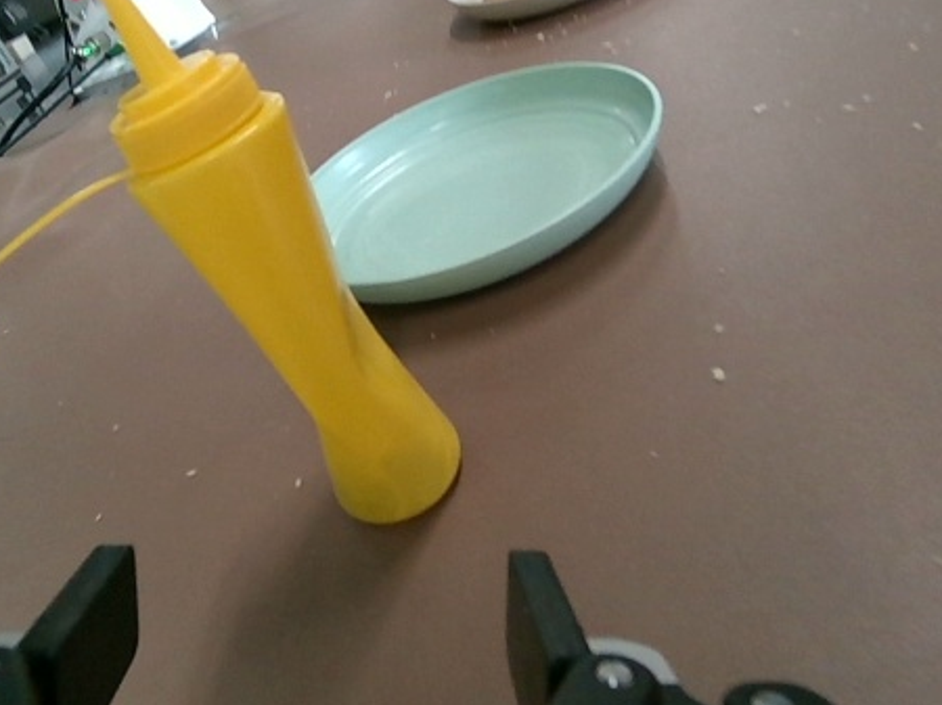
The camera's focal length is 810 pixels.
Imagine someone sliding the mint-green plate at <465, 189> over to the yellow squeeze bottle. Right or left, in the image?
left
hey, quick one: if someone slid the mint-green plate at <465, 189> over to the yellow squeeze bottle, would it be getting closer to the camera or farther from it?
closer
